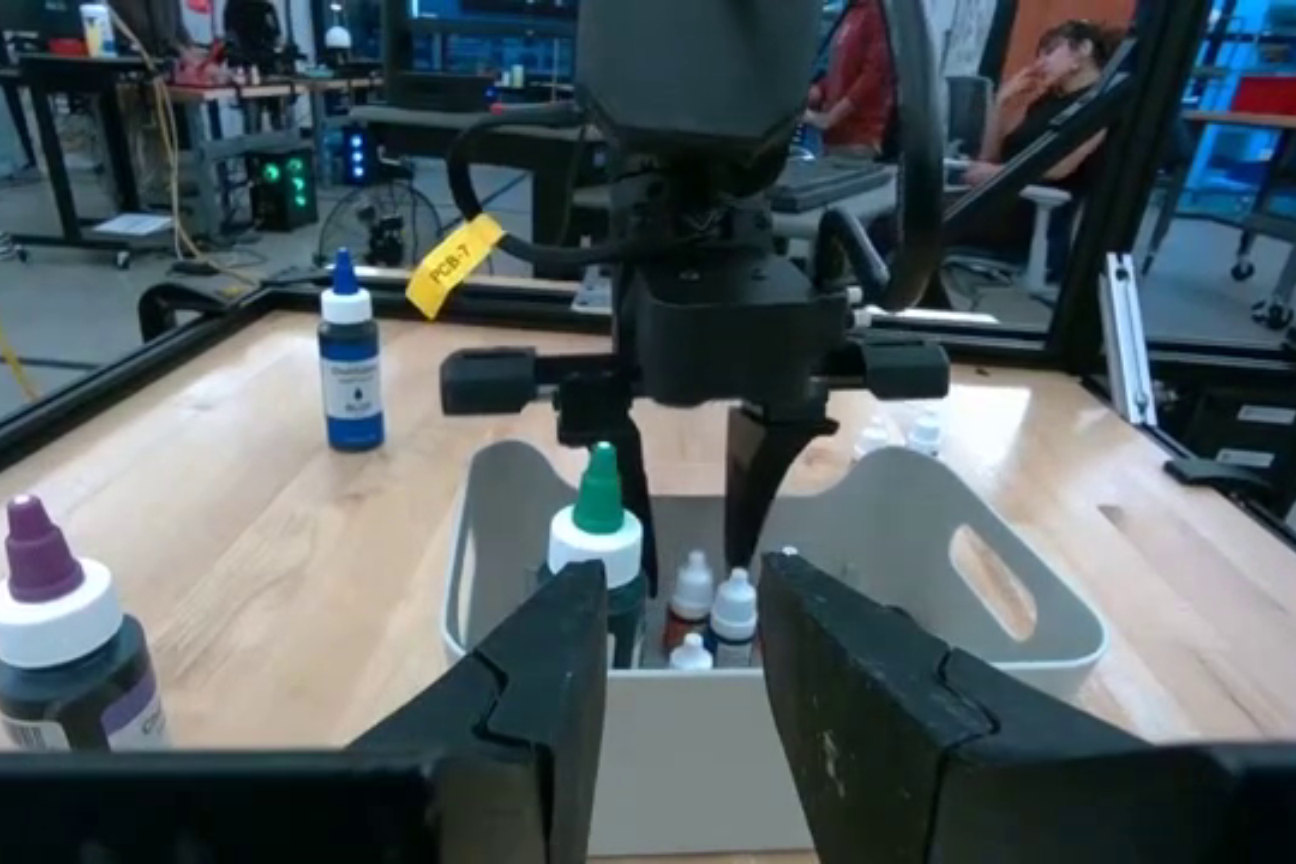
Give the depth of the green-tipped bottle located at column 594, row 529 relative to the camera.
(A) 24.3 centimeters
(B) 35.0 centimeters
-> (A) 24.3 centimeters
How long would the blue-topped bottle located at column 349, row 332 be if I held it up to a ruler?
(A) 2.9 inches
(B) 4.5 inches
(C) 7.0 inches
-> (B) 4.5 inches
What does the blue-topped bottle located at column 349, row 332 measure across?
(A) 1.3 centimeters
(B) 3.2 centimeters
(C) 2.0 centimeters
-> (B) 3.2 centimeters
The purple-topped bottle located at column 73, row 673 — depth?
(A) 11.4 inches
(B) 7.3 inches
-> (B) 7.3 inches
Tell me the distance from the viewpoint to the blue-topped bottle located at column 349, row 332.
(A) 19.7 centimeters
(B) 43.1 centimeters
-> (B) 43.1 centimeters
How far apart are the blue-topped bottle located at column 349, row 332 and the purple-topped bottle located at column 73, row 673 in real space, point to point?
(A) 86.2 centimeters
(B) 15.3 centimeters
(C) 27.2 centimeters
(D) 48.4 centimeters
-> (C) 27.2 centimeters
